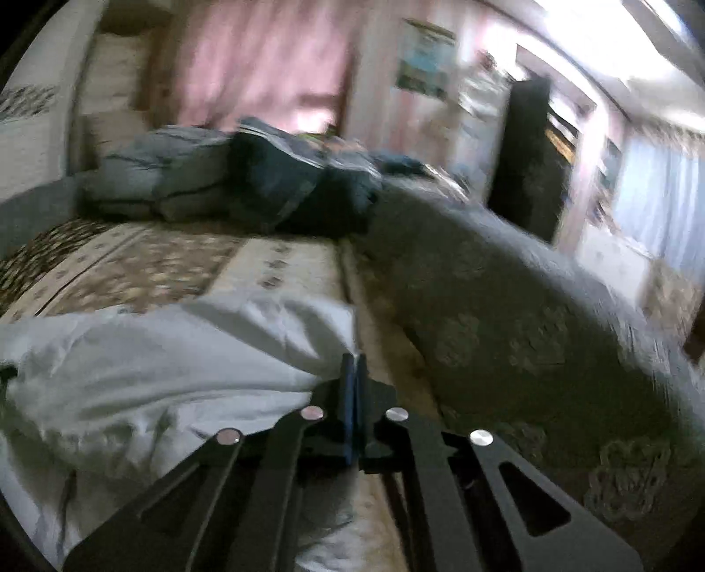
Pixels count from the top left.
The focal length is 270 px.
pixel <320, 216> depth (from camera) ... 89.5 centimeters
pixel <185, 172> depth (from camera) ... 86.1 centimeters
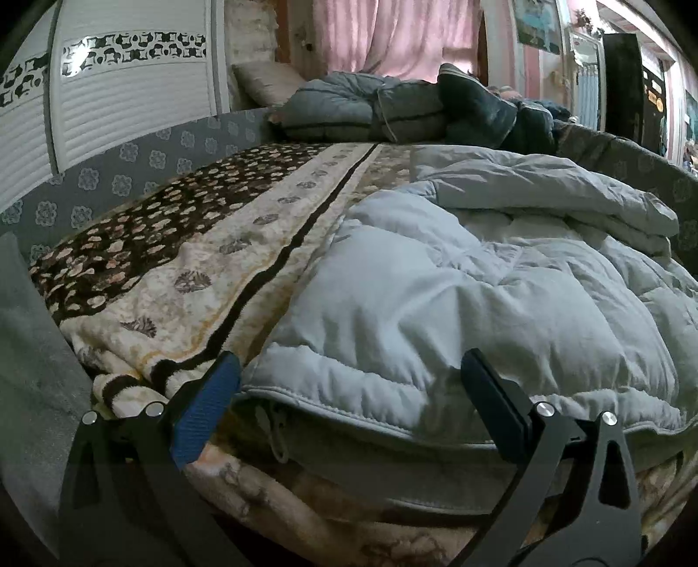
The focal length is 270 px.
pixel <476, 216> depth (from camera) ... 29.6 centimeters
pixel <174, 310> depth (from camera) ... 23.8 centimeters
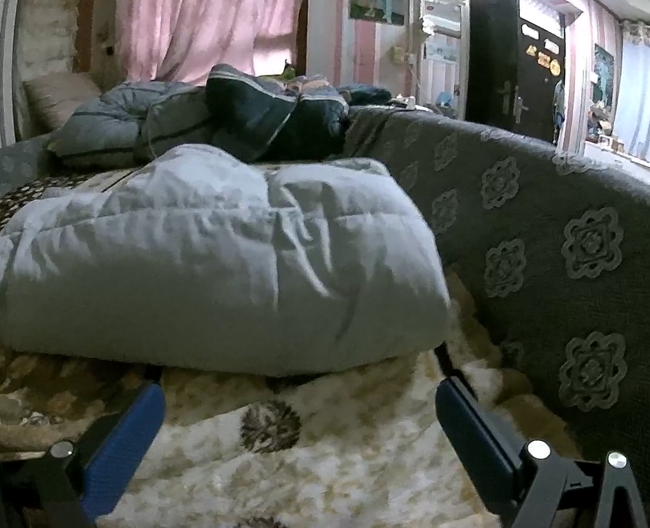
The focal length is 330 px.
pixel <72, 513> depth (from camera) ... 3.6 centimeters
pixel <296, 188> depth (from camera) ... 33.4 centimeters
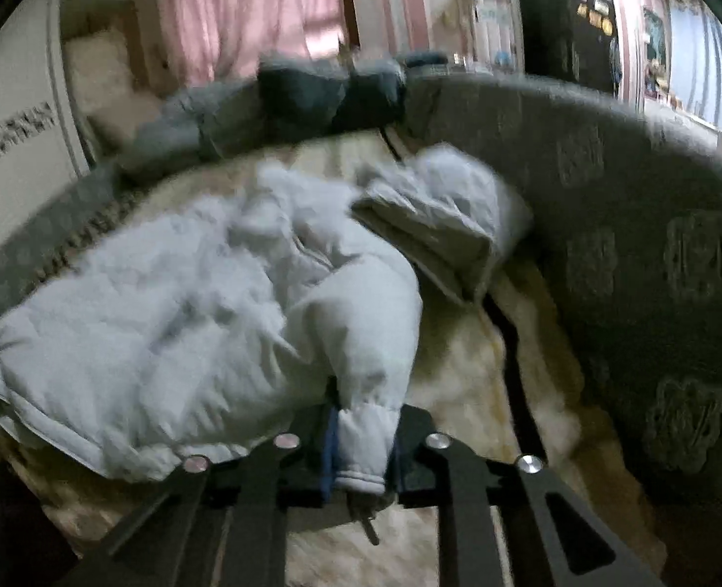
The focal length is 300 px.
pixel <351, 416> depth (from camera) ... 9.0 centimeters
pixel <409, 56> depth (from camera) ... 113.6 centimeters
